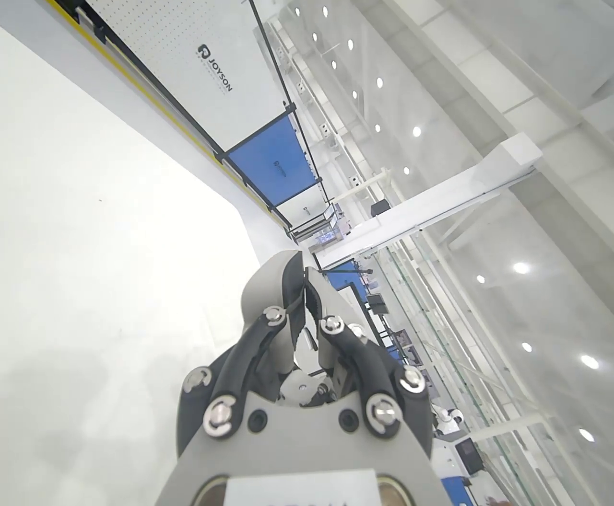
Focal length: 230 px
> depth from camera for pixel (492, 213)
That's 294.9 cm.
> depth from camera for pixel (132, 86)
That's 151.7 cm.
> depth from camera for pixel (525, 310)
That's 296.9 cm.
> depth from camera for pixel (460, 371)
That's 443.9 cm.
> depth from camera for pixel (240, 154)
That's 239.1 cm.
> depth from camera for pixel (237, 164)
That's 248.9 cm.
